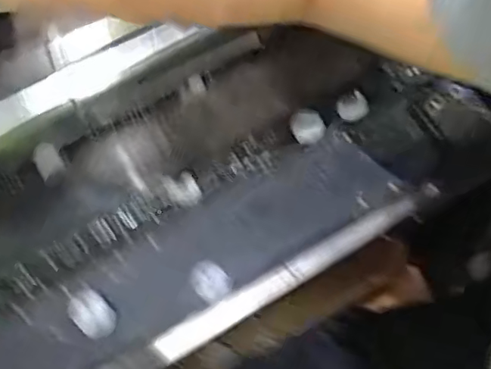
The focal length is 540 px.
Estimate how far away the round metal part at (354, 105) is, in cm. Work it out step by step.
Edge pixels: (337, 114), (367, 100)
Actual span ≈ 3.3 cm
Apparent span = √((367 − 337)² + (114 − 100)²) = 33 px
Depth = focal length × actual span ÷ apparent span = 540 × 3.3 ÷ 33 = 54.0 cm
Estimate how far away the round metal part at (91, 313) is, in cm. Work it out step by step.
Edge pixels: (75, 294), (109, 334)
Actual span ≈ 4.7 cm
Apparent span = √((109 − 75)² + (334 − 294)²) = 52 px
Depth = focal length × actual span ÷ apparent span = 540 × 4.7 ÷ 52 = 48.8 cm
